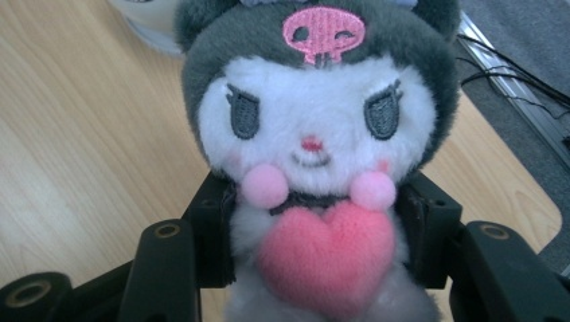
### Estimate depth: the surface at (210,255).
Roughly 7.5 cm from the viewpoint.

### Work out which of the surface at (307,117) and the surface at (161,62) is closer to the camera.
It looks like the surface at (307,117) is nearer.

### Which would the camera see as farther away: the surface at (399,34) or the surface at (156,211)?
The surface at (156,211), it's more distant.

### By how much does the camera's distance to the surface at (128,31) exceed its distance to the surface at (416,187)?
The surface at (128,31) is 24.7 cm farther back.

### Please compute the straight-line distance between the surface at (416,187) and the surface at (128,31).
Around 36.2 cm, point to point.

